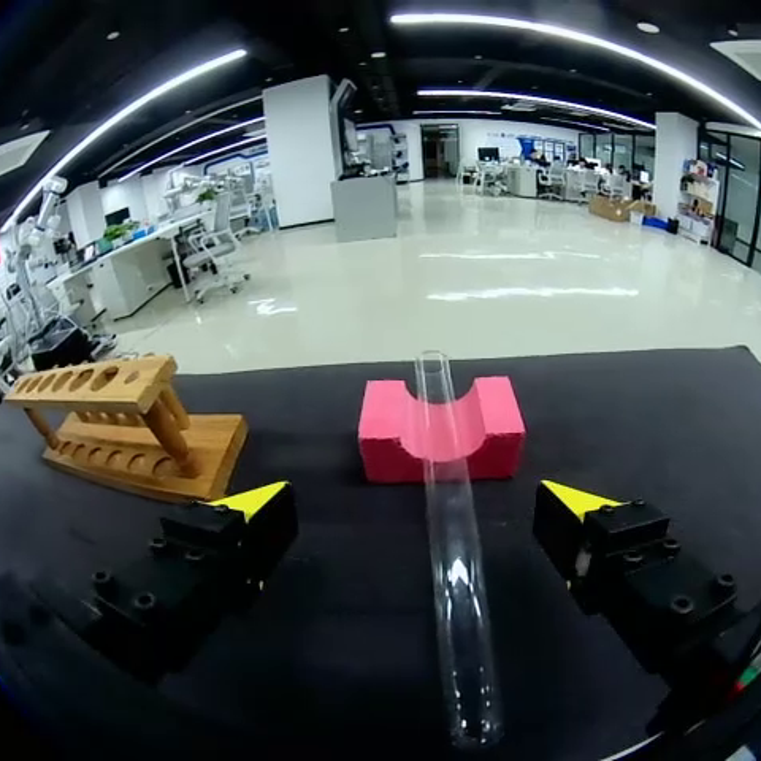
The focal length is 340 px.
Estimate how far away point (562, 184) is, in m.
5.184
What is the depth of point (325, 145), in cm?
372.8
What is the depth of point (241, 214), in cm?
400.2
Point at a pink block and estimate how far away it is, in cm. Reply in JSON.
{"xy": [489, 420], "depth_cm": 15.7}
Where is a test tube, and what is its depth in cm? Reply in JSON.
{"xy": [454, 582], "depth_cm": 12.0}
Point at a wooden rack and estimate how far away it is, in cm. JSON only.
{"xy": [154, 460], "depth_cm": 15.9}
